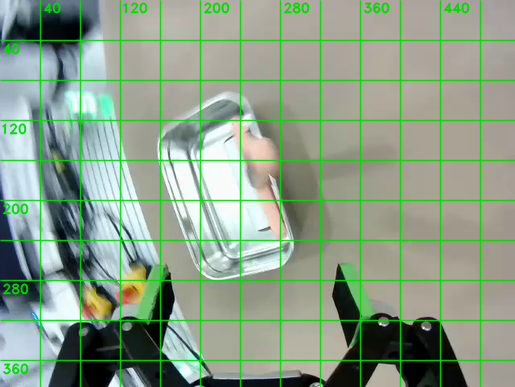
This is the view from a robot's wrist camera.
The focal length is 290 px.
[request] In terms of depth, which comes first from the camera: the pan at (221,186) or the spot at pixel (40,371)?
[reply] the pan at (221,186)
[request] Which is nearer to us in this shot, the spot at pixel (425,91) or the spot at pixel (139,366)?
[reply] the spot at pixel (139,366)
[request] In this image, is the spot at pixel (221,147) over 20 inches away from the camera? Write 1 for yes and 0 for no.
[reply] 0
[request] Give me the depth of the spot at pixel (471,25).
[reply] 9 inches
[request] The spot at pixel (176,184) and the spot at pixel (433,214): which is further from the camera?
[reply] the spot at pixel (176,184)
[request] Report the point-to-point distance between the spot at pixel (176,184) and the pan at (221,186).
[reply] 2 inches
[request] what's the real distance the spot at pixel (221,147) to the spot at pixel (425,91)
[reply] 10 inches
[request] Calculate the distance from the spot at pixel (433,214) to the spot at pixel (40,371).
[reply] 65 inches
